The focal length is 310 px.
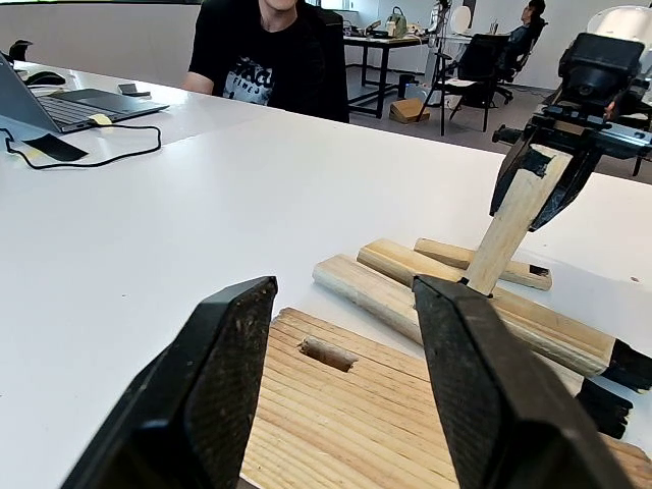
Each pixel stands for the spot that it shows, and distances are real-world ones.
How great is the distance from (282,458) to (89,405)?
0.420 feet

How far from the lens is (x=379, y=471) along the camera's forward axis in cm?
15.1

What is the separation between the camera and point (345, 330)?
221 mm

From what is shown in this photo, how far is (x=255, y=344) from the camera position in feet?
0.268

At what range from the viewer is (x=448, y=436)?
74 mm

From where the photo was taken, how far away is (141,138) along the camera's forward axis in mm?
546

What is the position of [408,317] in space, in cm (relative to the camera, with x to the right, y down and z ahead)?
(5.5, 4.0, 22.9)

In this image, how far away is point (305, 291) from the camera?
0.269 meters

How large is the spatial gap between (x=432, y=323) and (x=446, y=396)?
18 mm

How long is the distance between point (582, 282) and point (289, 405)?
298 millimetres

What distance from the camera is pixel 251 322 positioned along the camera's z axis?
0.260 feet

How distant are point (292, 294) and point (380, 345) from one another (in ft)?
0.296

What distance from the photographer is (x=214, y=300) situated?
75 millimetres

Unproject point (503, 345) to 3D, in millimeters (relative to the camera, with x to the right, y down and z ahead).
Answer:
(33, 16, 60)

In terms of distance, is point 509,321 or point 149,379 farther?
point 509,321

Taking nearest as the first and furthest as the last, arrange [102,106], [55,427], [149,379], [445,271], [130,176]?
[149,379], [55,427], [445,271], [130,176], [102,106]

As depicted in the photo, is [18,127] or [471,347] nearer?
[471,347]

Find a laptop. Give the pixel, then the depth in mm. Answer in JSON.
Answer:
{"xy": [71, 102], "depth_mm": 653}
